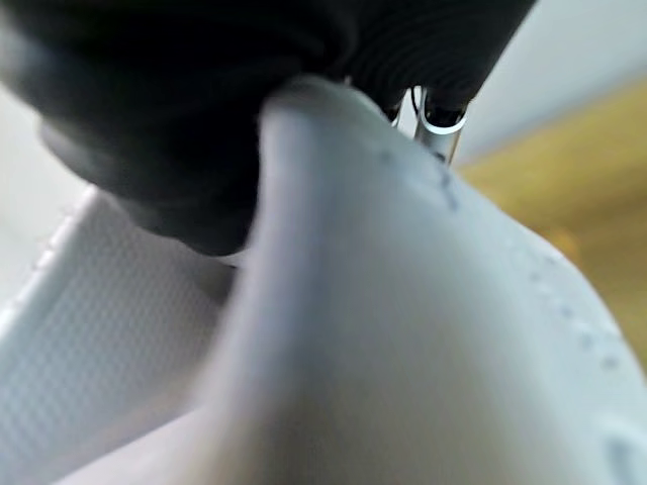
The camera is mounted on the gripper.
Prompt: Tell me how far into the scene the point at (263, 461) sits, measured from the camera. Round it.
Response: About 2 in from the camera.

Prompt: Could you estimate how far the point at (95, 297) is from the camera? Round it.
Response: I'd estimate 3 in.

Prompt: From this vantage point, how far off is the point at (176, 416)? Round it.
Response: 3 in.

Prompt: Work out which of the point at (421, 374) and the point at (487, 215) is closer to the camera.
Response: Looks like the point at (421, 374).

